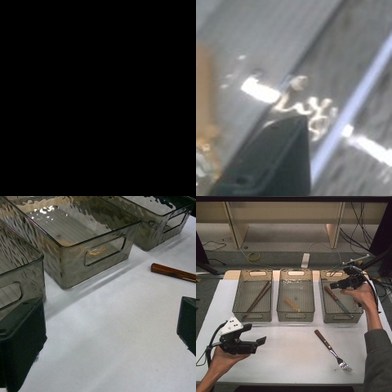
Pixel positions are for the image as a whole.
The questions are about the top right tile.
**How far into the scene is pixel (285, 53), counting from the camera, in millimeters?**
~302 millimeters

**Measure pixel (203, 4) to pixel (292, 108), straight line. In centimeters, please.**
~16.6 centimeters

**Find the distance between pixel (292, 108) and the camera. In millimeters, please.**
~211 millimeters

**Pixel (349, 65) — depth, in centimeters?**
~24.3 centimeters

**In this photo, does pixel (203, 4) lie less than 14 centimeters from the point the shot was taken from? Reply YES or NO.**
NO

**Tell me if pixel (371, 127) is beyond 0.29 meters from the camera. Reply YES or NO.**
NO

